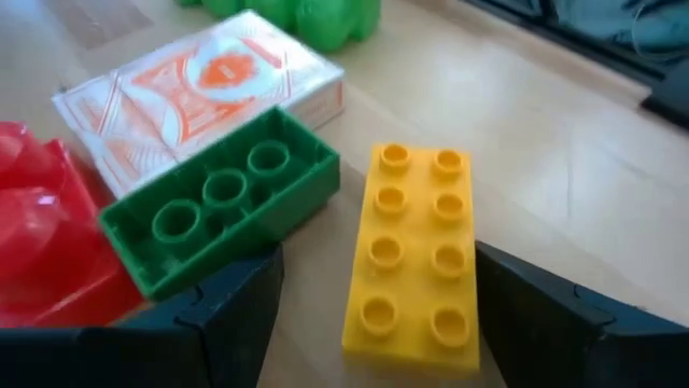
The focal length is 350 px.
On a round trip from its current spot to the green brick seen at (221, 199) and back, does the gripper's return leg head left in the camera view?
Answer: no
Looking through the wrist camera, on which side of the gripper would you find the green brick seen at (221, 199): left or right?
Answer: left
